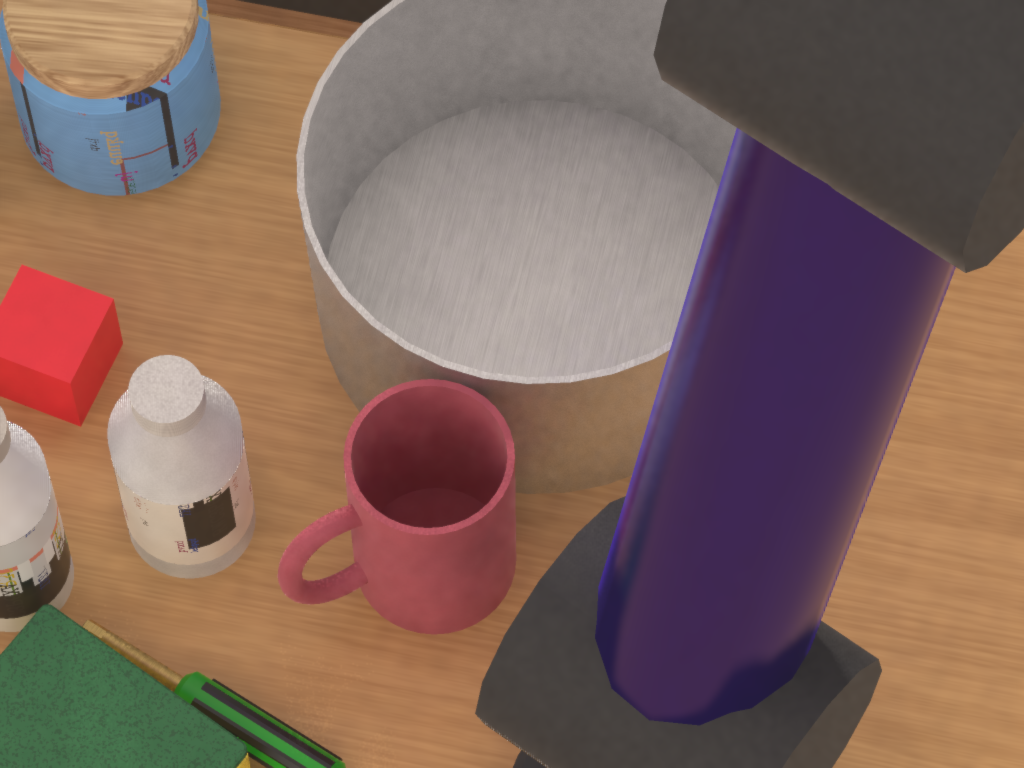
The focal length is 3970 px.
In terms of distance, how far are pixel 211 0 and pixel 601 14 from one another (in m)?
0.84

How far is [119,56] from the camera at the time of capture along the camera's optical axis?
167.4 cm

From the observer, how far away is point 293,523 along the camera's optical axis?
1688 millimetres

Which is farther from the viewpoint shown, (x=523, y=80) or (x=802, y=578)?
(x=523, y=80)

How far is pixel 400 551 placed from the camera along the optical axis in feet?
5.22

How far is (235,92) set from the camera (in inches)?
70.04

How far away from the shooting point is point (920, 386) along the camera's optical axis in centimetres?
171.4

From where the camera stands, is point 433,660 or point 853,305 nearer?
point 853,305

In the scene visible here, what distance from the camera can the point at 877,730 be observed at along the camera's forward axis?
1.65 metres

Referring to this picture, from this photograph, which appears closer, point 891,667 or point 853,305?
point 853,305

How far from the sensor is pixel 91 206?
1.75 metres

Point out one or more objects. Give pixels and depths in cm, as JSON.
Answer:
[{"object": "block", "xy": [56, 344], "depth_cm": 167.7}, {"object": "mug", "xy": [422, 482], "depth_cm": 168.4}]

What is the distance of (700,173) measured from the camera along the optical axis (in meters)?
1.75

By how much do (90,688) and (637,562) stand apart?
0.34 meters

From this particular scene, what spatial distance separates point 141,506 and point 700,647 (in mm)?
331

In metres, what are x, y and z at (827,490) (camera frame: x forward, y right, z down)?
(1.304, 0.104, 0.035)

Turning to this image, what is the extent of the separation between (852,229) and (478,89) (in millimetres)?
577

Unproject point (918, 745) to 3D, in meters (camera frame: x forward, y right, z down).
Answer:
(1.643, 0.168, 0.150)
